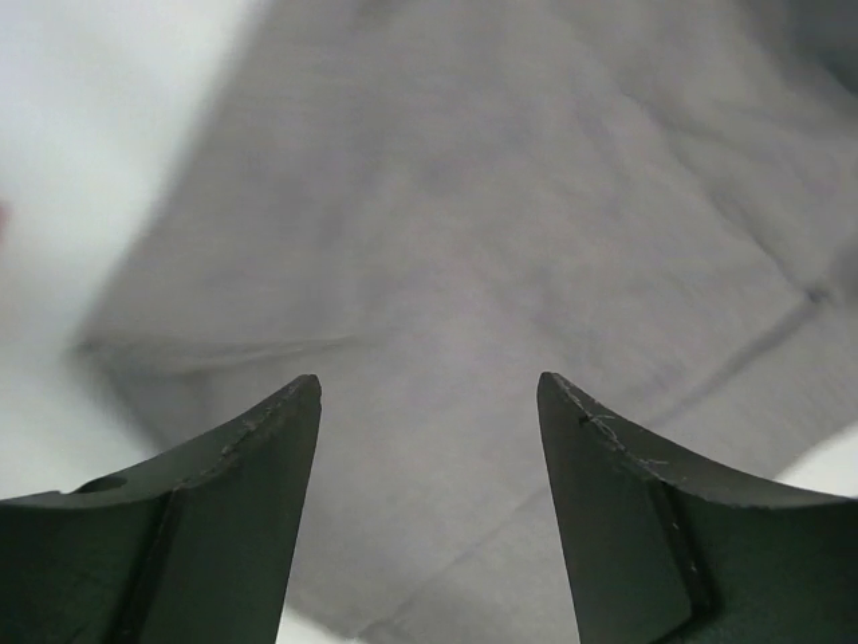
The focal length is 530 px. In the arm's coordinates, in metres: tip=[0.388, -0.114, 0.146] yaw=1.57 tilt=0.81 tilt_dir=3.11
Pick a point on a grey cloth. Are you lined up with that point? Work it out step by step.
Grey cloth: pixel (439, 201)
Going straight down, the gripper lands at: (421, 342)
Error right in the picture ≈ 0.010 m
Error up in the picture ≈ 0.073 m
Picture right, in the arm's axes = (cos(yaw), sin(yaw)) = (cos(1.57), sin(1.57)) = (0.001, 1.000)
Picture up, in the arm's axes = (-sin(yaw), cos(yaw)) = (-1.000, 0.001)
Move = error right * picture right + error up * picture up = 0.010 * (0.001, 1.000) + 0.073 * (-1.000, 0.001) = (-0.073, 0.010) m
New position = tip + move = (0.388, -0.114) + (-0.073, 0.010) = (0.315, -0.104) m
Distance to move = sqrt((-0.073)^2 + 0.010^2) = 0.074 m
Lined up (within 0.02 m)? 0.074 >= 0.02, so no
